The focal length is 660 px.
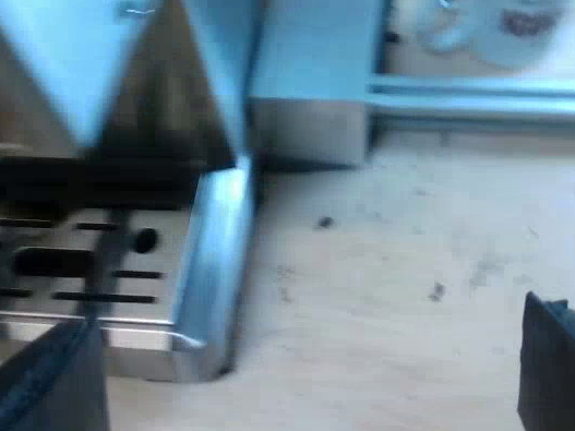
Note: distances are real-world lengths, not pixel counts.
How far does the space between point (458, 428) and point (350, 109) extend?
21.0cm

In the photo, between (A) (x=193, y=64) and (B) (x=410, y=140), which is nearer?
(A) (x=193, y=64)

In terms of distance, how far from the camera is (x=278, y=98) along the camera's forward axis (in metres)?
0.434

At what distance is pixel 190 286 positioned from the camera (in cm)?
40.6

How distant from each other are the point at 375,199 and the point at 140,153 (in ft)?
0.555

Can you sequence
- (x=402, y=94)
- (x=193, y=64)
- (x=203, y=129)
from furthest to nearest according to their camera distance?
(x=402, y=94)
(x=203, y=129)
(x=193, y=64)

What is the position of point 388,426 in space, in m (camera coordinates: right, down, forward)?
(0.062, 0.128, 0.406)

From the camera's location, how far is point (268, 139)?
1.561ft

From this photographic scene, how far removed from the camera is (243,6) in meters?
0.423

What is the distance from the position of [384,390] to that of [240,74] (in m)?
0.219

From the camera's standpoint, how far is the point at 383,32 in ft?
1.729

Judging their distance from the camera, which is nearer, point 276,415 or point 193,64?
point 193,64

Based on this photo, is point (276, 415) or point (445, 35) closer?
point (276, 415)

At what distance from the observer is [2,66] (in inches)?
8.07

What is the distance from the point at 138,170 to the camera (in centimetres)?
45.2

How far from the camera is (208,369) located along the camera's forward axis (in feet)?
1.370

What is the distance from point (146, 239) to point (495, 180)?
24.8cm

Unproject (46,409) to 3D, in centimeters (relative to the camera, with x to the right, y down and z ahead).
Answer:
(-2.9, 2.3, 8.1)

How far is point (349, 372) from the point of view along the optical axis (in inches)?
16.76

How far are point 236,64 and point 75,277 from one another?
6.53 inches

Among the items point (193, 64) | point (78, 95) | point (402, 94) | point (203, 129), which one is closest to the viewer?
point (78, 95)

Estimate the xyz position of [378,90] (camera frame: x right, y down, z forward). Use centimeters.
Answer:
(6.7, -9.3, 49.4)

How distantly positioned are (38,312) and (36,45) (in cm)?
24.2
